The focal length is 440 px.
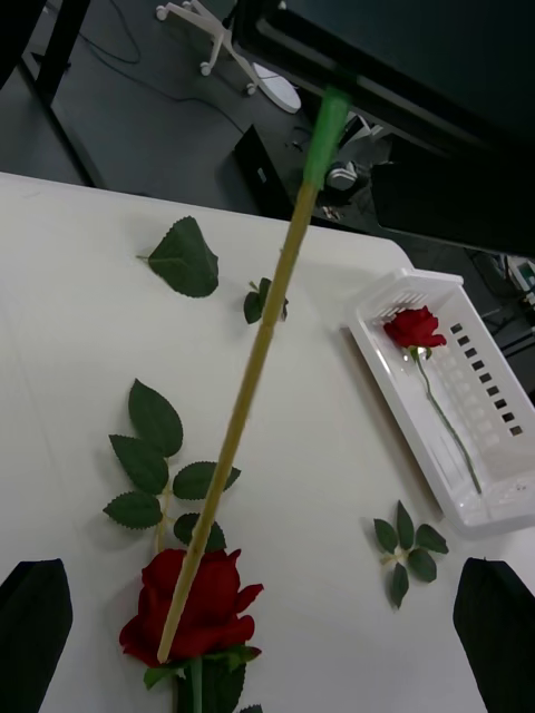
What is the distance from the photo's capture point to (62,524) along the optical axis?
297 mm

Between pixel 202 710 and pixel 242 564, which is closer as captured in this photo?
pixel 202 710

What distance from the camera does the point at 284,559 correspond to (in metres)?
0.400

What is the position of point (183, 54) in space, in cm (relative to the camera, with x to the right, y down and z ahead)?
(-48.9, -181.7, 259.0)

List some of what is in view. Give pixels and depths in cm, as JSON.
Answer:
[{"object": "slotted box", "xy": [440, 429], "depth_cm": 69.7}]

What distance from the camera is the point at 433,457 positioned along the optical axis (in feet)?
1.886

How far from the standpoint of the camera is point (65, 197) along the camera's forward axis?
1.435 ft

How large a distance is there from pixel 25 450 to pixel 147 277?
0.719ft

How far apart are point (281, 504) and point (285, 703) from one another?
15.6 cm

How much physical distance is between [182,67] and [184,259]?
2.601 m

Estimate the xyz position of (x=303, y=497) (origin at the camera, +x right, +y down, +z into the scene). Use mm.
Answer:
(40, 146, 452)

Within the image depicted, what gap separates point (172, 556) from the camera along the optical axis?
11.46 inches

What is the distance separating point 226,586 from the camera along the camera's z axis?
0.286 m

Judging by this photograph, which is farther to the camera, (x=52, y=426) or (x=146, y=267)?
(x=146, y=267)

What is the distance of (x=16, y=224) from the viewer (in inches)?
15.20

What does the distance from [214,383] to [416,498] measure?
32.9 centimetres

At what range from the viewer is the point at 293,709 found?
338 millimetres

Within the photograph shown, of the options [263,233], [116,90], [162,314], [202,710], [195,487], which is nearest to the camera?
[202,710]
